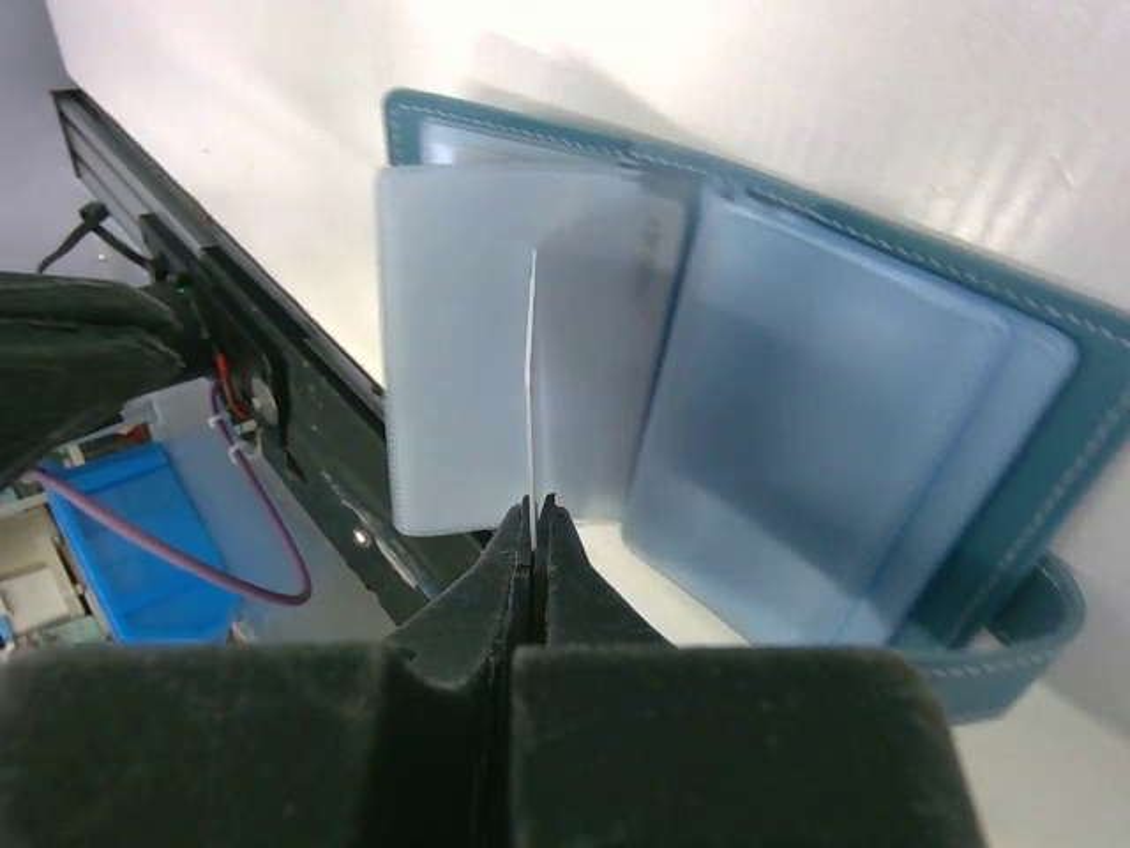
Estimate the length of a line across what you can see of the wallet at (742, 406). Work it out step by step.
Physical span ≈ 13.2 cm
Edges: (381, 284), (1063, 515)
Apparent span = √((1063 − 381)² + (515 − 284)²) = 720 px
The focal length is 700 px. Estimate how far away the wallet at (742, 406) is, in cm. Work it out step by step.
Distance = focal length × physical span ÷ apparent span = 700 × 13.2 ÷ 720 = 12.8 cm
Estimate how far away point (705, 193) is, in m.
0.14
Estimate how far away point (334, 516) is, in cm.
39.9
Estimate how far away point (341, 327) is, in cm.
30.3
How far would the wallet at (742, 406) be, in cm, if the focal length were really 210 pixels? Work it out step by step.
Distance = focal length × physical span ÷ apparent span = 210 × 13.2 ÷ 720 = 3.9 cm
